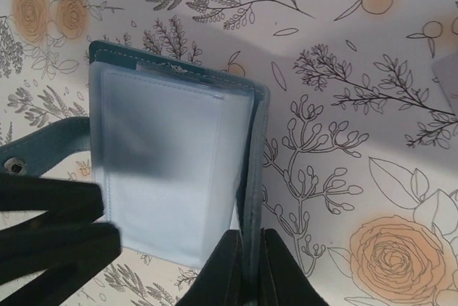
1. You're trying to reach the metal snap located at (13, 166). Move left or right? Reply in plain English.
Left!
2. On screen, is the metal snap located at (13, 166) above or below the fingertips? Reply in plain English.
The metal snap located at (13, 166) appears above the fingertips in the picture.
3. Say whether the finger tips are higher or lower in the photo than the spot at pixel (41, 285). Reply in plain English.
In the photo, the finger tips appear higher than the spot at pixel (41, 285).
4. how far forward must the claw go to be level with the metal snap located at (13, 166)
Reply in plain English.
Roughly 1.3 in ahead of the tips.
